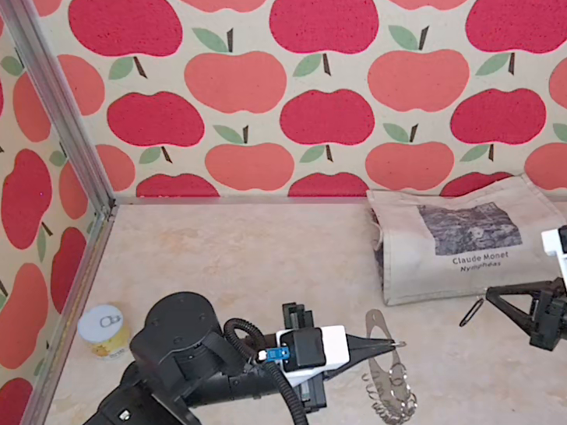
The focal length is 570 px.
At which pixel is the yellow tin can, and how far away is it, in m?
(104, 328), 0.972 m
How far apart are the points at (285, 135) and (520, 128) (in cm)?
47.7
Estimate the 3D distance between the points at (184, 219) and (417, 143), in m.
0.516
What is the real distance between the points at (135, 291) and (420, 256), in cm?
55.0
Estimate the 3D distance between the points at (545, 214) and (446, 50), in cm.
36.2
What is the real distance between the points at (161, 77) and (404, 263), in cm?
56.7
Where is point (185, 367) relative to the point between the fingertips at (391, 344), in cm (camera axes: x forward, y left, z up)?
-8.6, 17.6, -0.5
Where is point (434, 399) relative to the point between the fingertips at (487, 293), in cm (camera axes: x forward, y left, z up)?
20.2, 3.8, -19.1
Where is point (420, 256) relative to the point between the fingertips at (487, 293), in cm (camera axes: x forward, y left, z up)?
29.9, 5.0, 4.7
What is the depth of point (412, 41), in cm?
101.6
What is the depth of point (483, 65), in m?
1.052
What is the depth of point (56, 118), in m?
1.089
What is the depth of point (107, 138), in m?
1.163
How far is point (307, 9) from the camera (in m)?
0.976
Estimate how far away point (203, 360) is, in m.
0.471
